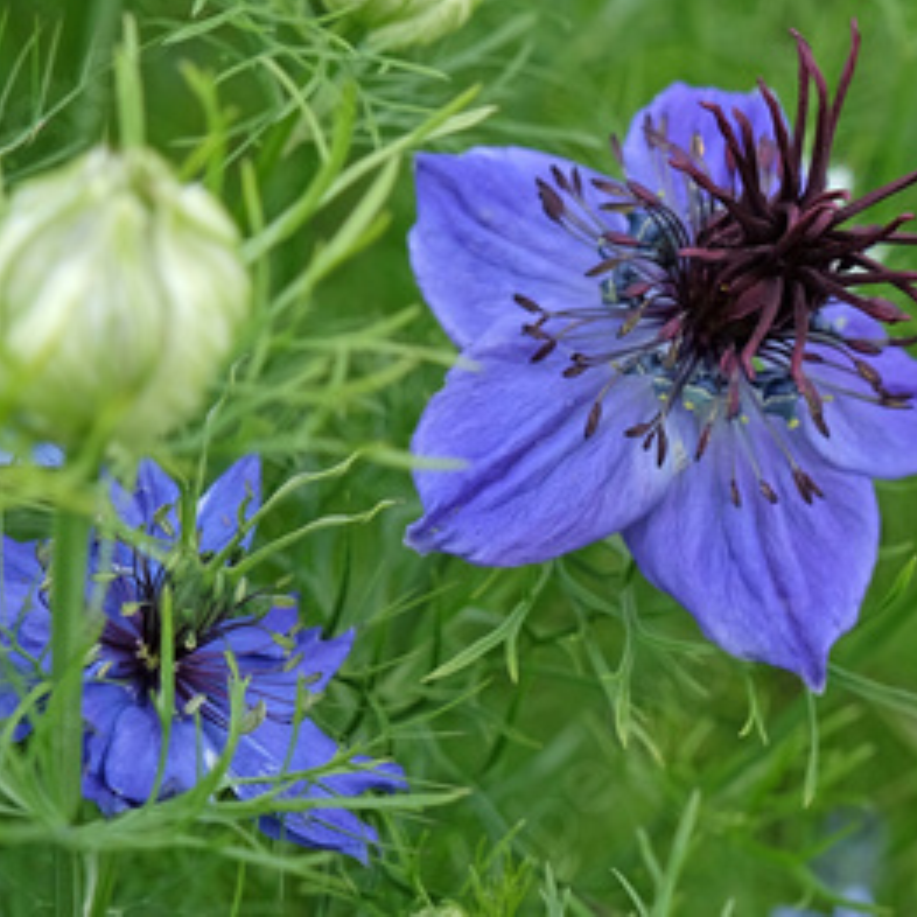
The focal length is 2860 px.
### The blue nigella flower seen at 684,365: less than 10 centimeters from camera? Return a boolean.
False

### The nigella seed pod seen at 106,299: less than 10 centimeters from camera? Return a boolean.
False

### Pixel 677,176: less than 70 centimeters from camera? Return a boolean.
True

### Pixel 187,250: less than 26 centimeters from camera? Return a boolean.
True

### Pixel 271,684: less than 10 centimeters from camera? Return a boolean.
False

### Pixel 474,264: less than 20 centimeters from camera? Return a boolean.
False

